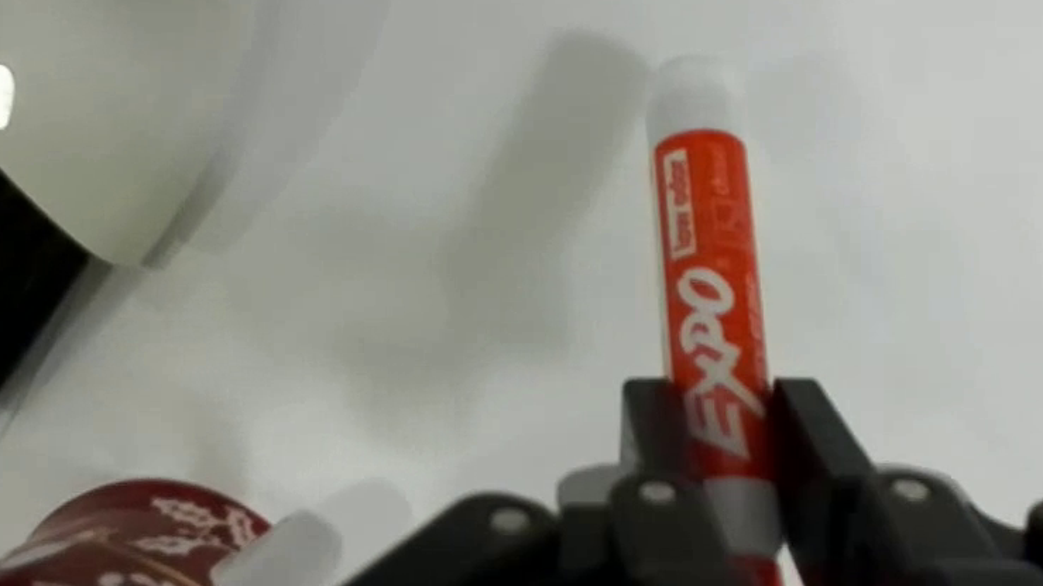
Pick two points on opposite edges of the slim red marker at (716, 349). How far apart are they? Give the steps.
Real size ≈ 1.6 cm
Opposite edges: (666, 355), (763, 345)
Size in the image = sqrt((763 - 666)^2 + (355 - 345)^2) = 98 px
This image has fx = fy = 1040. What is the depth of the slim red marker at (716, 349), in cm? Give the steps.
Distance = focal length * real size / size in the image = 1040 * 1.6 / 98 = 17.0 cm
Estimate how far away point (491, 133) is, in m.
0.220
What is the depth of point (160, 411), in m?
0.241
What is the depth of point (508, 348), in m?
0.229
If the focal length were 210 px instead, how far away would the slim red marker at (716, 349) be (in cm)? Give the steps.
Distance = focal length * real size / size in the image = 210 * 1.6 / 98 = 3.4 cm
